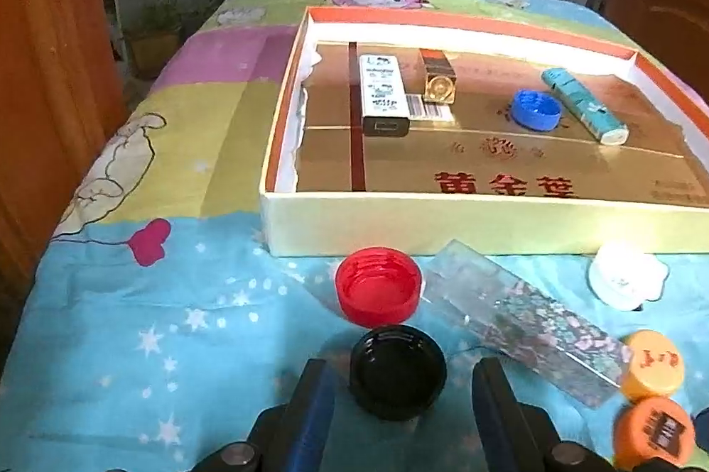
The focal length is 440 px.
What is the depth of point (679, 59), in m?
0.72
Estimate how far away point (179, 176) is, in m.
0.19
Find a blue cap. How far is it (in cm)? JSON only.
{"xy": [536, 108], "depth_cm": 24.7}
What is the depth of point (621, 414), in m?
0.14
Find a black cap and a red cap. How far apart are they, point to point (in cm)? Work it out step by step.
Black cap: pixel (397, 368), depth ~ 13.4 cm
Red cap: pixel (377, 282), depth ~ 15.7 cm
Difference across the image ~ 2.7 cm
Depth difference = 15.7 - 13.4 = 2.3 cm
Straight-line distance = sqrt(difference across the image**2 + depth difference**2) = sqrt(2.7**2 + 2.3**2) = 3.5 cm
